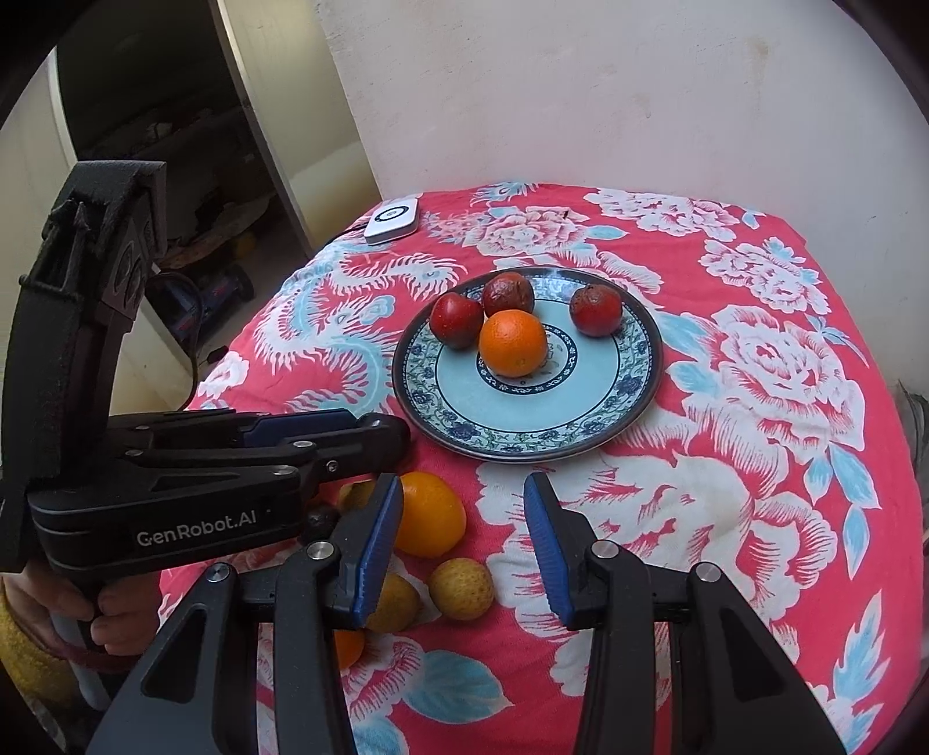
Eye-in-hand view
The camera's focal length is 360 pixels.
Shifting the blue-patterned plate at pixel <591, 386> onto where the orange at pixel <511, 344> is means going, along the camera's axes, 4.2 cm to the left, 1.9 cm up and 0.7 cm back.
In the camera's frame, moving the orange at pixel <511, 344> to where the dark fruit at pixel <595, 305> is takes 4.7 cm to the right, 2.3 cm up and 1.0 cm forward.
